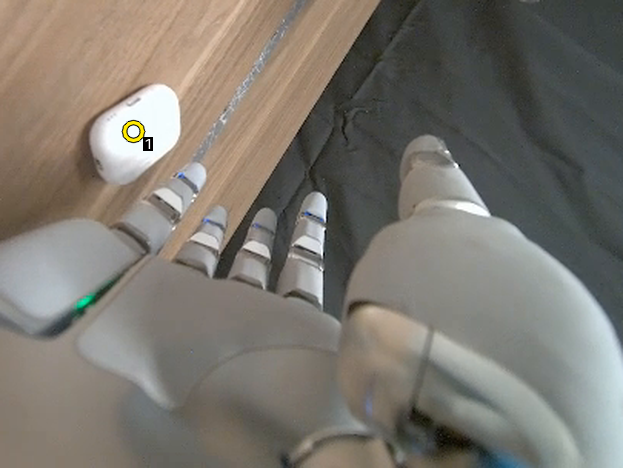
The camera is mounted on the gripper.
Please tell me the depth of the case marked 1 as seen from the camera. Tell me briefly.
19.7 cm, roughly.

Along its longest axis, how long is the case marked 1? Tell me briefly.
6.0 cm, roughly.

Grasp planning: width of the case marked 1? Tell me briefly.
About 4.0 cm.

